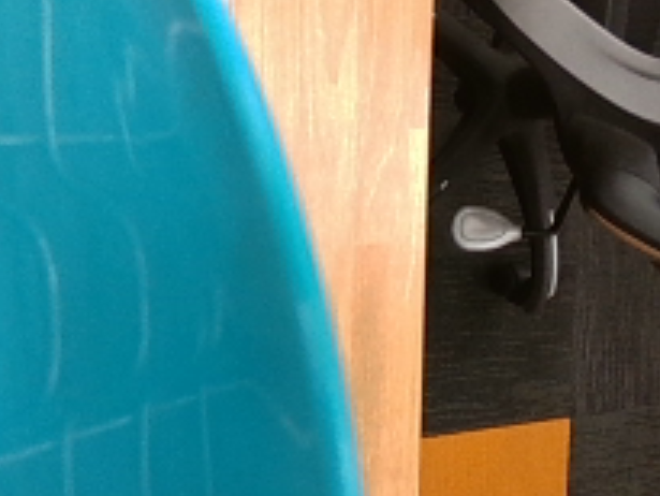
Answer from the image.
**Question:** Which is the far one, pixel x=394, y=24 or pixel x=484, y=14?
1. pixel x=484, y=14
2. pixel x=394, y=24
**Answer:** 1

**Question:** I need to know which is nearer the camera, pixel x=584, y=43 or pixel x=384, y=410.
1. pixel x=584, y=43
2. pixel x=384, y=410
**Answer:** 2

**Question:** Quick one: depth of pixel x=404, y=146?
1. 678 mm
2. 377 mm
3. 209 mm
**Answer:** 2

**Question:** Between pixel x=404, y=285 and pixel x=352, y=314, what's the distance?
1. 38 mm
2. 27 mm
3. 54 mm
**Answer:** 2

